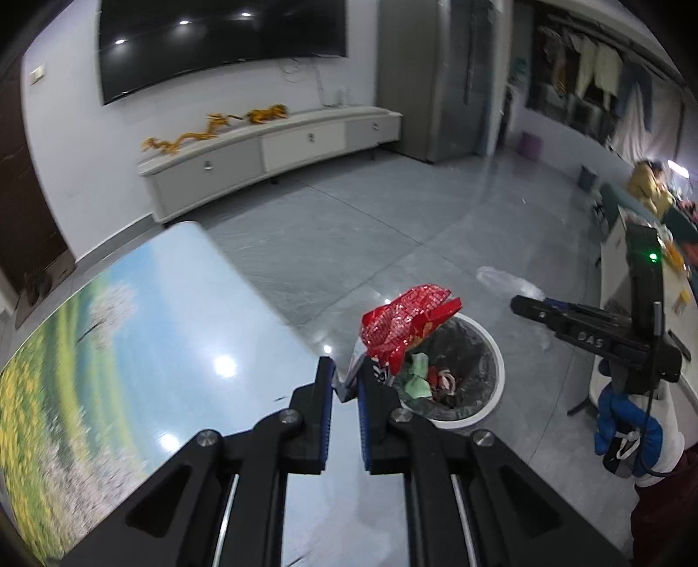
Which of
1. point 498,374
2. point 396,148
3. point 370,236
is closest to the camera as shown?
point 498,374

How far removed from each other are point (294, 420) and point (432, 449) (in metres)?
0.04

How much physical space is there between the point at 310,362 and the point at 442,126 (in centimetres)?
205.3

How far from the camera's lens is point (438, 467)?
0.173 feet

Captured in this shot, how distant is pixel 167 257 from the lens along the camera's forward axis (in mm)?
329

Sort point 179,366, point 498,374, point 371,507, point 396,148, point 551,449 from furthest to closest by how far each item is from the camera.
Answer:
point 396,148
point 551,449
point 498,374
point 179,366
point 371,507

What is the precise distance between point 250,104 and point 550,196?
246.3 centimetres

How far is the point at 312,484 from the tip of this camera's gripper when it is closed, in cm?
11.0

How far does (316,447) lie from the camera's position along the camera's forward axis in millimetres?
67

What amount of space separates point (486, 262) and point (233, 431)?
3.719 ft

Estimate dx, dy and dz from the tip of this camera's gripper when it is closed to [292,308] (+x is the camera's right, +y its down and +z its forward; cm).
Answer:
(-17.3, 1.3, 72.7)

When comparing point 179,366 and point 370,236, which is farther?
point 370,236

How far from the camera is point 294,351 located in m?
0.24

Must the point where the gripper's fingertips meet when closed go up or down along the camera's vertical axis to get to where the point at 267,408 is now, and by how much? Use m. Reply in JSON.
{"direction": "down", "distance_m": 0.058}

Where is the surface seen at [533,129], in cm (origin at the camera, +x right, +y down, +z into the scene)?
(262.6, -229.4, 252.2)

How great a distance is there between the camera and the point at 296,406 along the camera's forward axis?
8.6 cm

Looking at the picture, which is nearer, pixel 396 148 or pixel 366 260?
pixel 366 260

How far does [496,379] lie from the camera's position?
41.4 cm

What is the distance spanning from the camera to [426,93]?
1474 millimetres

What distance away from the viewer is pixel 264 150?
123.5 centimetres

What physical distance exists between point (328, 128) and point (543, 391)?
1696 millimetres

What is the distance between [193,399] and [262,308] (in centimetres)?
11.8

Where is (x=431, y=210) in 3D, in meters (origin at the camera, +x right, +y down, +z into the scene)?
(0.456, -0.446, 1.329)

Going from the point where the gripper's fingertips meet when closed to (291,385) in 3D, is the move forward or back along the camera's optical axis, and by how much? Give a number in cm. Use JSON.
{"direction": "forward", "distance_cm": 8.3}

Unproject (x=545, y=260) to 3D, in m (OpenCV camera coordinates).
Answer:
(1.019, -0.169, 1.081)

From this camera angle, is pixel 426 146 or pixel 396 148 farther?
pixel 396 148

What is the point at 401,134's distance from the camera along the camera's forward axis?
6.047 ft
